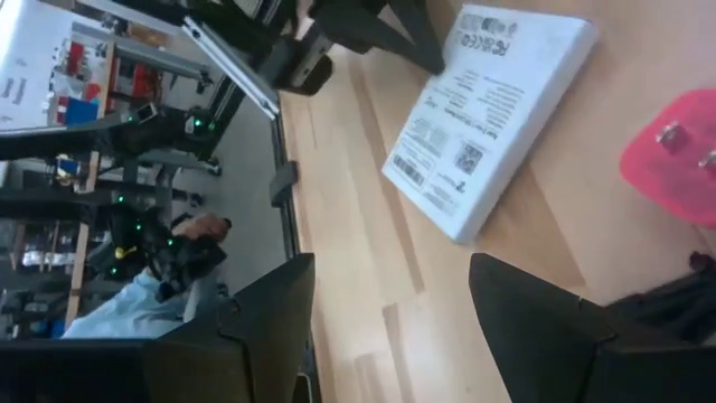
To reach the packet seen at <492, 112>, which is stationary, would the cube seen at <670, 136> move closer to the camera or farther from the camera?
Farther.
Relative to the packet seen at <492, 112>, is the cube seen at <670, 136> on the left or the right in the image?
Right.
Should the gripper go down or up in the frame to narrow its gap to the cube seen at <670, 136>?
Up.
